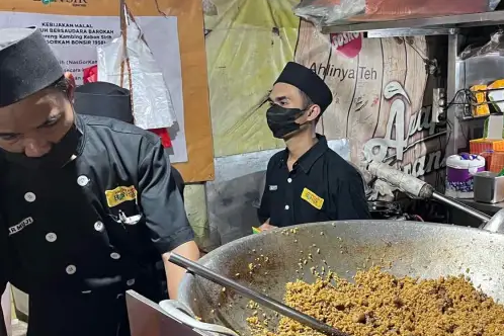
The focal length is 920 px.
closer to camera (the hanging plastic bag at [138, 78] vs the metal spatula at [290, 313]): the metal spatula
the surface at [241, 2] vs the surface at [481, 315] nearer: the surface at [481, 315]
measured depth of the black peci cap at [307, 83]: 3.33 m
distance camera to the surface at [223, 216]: 3.66 m
